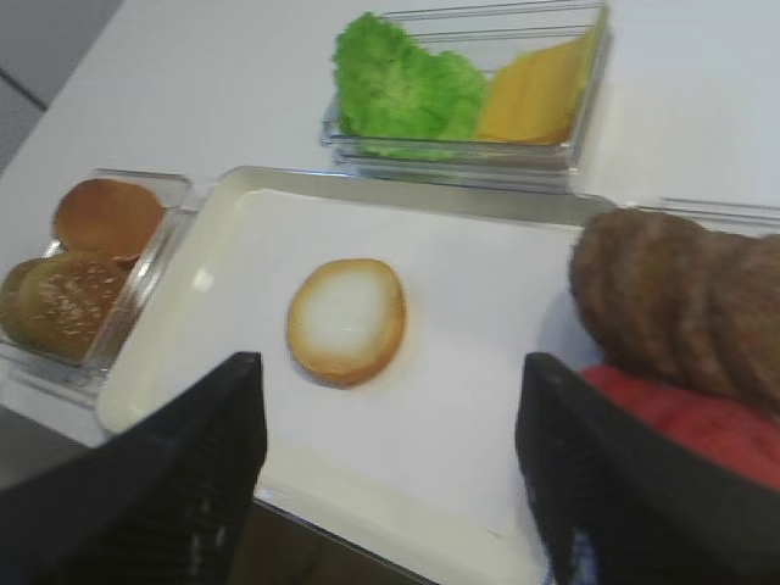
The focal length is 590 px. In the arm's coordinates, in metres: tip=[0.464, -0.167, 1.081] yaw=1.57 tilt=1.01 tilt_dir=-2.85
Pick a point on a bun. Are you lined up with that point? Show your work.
Bun: pixel (347, 310)
Going straight down, the gripper lands at: (581, 555)
Gap right in the image ≈ -0.133 m
Gap up in the image ≈ 0.164 m
Image right, in the arm's axes = (cos(yaw), sin(yaw)) = (cos(1.57), sin(1.57)) = (0.001, 1.000)
Image up, in the arm's axes = (-sin(yaw), cos(yaw)) = (-1.000, 0.001)
Move = gap right × image right + gap up × image up = -0.133 × (0.001, 1.000) + 0.164 × (-1.000, 0.001) = (-0.164, -0.133) m
New position = tip + move = (0.464, -0.167) + (-0.164, -0.133) = (0.300, -0.300) m
Distance to move = √((-0.164)² + (-0.133)²) = 0.211 m
Lined up (within 0.02 m)? 0.211 ≥ 0.02, so no
